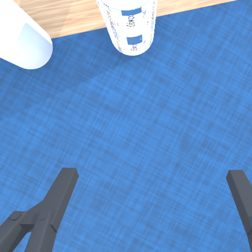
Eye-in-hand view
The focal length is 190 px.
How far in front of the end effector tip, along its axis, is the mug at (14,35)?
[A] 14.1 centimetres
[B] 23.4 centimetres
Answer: [A]
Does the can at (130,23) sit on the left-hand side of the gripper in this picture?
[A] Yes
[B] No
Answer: [A]
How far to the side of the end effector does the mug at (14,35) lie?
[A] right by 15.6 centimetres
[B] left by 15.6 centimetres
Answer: [B]
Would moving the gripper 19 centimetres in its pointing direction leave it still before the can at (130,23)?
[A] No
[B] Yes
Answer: [A]
